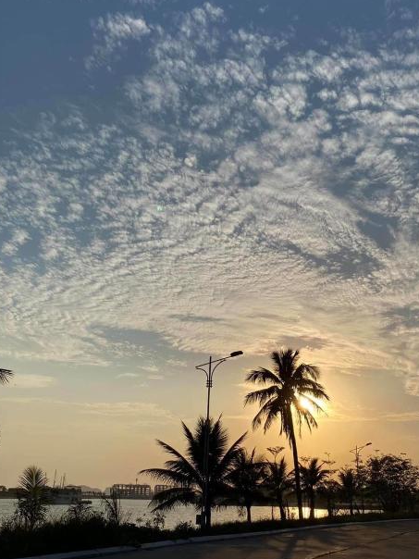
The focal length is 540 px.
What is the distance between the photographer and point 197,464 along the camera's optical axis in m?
32.4

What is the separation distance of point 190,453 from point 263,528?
866cm

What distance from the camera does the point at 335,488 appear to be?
64.3 metres

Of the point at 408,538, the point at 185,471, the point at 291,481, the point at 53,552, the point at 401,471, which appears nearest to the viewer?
the point at 53,552

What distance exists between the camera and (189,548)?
16.0m

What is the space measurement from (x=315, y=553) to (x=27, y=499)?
36.8 ft

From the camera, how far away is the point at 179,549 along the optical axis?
1554 cm

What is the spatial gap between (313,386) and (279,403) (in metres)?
2.59

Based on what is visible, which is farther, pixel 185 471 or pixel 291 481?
pixel 291 481

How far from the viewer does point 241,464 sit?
1463 inches

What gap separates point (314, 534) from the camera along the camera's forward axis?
24.3m

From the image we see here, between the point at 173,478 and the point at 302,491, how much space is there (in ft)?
73.8

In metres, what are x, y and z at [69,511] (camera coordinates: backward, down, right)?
(-17.24, 7.50, -4.48)

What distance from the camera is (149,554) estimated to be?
13695mm

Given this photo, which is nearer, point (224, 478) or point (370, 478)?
point (224, 478)

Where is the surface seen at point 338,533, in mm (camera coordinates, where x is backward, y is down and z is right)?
(-25278, 12220, 6192)

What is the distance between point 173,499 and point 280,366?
1149cm

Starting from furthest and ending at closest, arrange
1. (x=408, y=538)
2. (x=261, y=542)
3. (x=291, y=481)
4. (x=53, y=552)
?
(x=291, y=481), (x=408, y=538), (x=261, y=542), (x=53, y=552)

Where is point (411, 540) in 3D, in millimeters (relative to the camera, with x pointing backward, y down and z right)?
(-22238, 11108, 8518)

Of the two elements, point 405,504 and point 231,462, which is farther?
point 405,504

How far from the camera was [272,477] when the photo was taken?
43484 millimetres

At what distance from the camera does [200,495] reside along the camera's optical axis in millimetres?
31943

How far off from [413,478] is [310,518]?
35830 millimetres
